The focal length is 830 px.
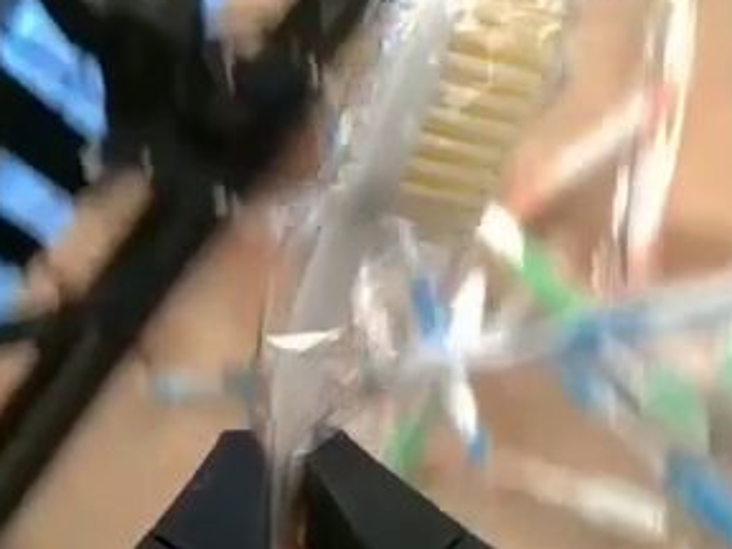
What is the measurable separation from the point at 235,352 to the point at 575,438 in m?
0.219

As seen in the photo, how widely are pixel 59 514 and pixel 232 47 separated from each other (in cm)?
34.4

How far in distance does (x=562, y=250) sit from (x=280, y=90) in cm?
23.6

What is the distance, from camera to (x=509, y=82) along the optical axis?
0.090 m

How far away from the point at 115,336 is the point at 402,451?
0.252m

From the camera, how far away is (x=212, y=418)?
0.486 m

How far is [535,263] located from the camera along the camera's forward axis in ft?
1.339

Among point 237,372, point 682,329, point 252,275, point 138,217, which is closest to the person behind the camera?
point 682,329

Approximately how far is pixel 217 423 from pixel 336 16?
0.304 meters

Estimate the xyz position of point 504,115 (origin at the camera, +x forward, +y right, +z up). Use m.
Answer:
(0.092, 0.014, 0.017)

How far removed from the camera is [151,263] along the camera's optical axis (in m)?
0.560

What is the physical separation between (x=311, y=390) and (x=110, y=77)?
0.451 m

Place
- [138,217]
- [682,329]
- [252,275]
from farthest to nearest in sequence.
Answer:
[138,217], [252,275], [682,329]

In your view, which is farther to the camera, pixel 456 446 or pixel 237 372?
pixel 237 372

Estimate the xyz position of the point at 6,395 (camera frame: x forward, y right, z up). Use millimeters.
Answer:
(593, -276, -93)

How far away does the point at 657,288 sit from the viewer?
384 mm

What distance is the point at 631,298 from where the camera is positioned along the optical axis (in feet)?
1.265

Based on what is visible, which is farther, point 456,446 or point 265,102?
point 265,102

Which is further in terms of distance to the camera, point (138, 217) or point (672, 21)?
point (138, 217)

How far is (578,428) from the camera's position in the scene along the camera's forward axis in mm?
367

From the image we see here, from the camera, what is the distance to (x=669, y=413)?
348 mm

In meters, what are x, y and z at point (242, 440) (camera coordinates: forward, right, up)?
(0.097, -0.015, -0.020)

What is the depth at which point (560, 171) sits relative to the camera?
44.0cm
